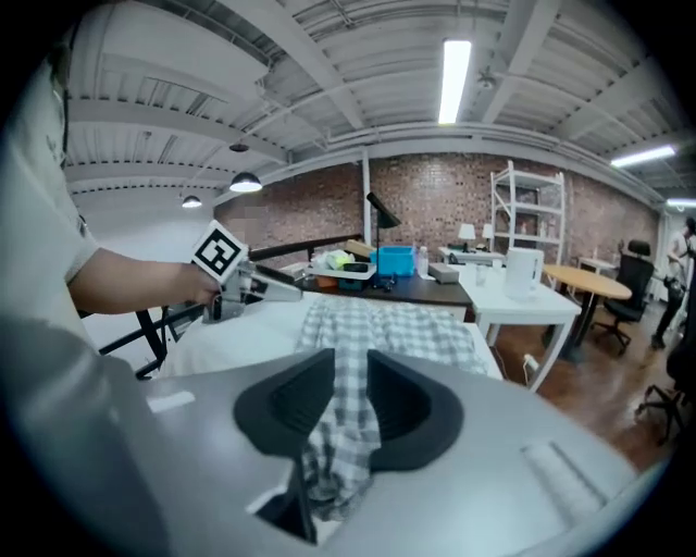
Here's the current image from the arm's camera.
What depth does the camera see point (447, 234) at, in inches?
Estimated at 97.6 in.
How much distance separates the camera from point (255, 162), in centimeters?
About 335.8 cm from the camera.
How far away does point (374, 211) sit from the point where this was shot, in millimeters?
It's roughly 2874 mm from the lens.
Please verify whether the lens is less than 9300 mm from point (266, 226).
Yep
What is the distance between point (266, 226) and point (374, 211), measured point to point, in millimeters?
That's roughly 2894 mm.
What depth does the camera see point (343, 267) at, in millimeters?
Point (343, 267) sits about 921 mm away.
